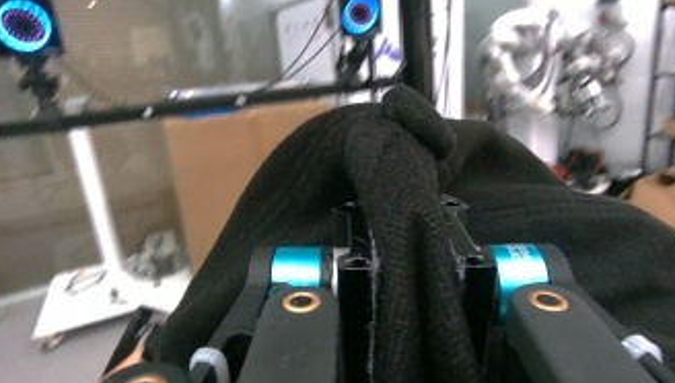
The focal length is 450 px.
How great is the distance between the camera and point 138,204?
105.26 inches

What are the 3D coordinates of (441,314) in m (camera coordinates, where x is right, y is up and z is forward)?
(0.019, -0.023, 0.082)

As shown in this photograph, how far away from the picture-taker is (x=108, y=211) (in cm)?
254.2

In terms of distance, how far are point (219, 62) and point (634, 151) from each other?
2.824m

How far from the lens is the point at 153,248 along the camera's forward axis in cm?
281.0

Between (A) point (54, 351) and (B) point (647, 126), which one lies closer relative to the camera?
(A) point (54, 351)

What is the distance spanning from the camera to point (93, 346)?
203.9cm

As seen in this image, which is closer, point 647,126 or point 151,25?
point 151,25

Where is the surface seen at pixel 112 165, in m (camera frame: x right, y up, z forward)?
(-1.276, 0.144, 2.571)

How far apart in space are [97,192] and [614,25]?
3436mm

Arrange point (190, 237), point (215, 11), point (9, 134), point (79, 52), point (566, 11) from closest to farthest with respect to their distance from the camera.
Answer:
1. point (9, 134)
2. point (190, 237)
3. point (79, 52)
4. point (215, 11)
5. point (566, 11)

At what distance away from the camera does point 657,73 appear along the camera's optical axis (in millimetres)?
2789

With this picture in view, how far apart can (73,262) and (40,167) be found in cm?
57.1

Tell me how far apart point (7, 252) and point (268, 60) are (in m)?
1.764

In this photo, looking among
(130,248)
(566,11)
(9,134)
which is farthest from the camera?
(566,11)

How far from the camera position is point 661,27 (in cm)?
280.7

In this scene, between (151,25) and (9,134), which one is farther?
(151,25)

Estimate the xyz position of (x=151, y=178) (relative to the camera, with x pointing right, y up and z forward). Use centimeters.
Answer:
(-109.6, 7.7, 267.0)

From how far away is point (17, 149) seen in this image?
93.92 inches

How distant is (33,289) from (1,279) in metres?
0.164

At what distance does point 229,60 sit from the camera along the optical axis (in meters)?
2.436

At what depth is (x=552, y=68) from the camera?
2.832m

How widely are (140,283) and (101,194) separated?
538mm
